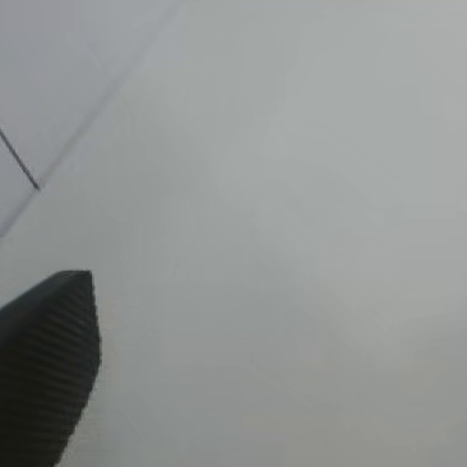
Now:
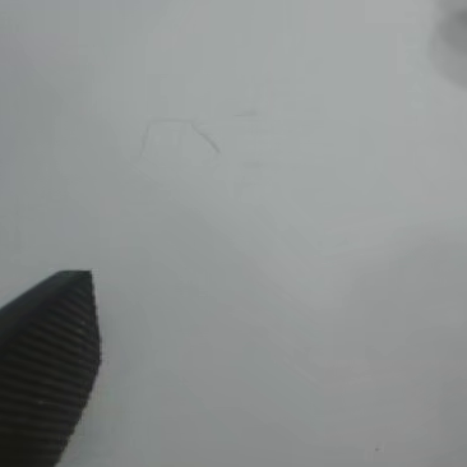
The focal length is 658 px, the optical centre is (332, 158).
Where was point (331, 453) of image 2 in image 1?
out of view
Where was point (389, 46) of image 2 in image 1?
[466, 145]
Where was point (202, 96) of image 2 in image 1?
[306, 179]
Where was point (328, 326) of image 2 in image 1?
[399, 379]
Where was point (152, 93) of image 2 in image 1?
[266, 175]
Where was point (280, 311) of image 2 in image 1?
[359, 364]
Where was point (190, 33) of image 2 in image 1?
[299, 127]
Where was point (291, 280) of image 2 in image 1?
[370, 338]
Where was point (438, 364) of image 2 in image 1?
out of view
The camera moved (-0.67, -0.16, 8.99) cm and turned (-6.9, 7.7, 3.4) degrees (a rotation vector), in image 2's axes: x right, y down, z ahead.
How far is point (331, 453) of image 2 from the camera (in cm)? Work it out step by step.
Match in image 1: out of view, so can't triangulate
Estimated depth ≈ 34.0 cm
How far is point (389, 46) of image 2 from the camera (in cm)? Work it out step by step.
Match in image 1: (466, 145)
Lens distortion: small
With the camera's turn undone = (466, 145) rotated by (6.9, -7.7, -3.4) degrees = (373, 61)
Parallax in x = 373 - 389 = -16 px
Pixels from centre = 373 - 332 = 41 px
Depth = (focal length * move right - pixels from centre * move ahead) / parallax = (658 * (-0.67) - 41 * 8.99) / (-16) = (-440.86 - 368.59) / (-16) = -809.45 / (-16) = 50.6 cm
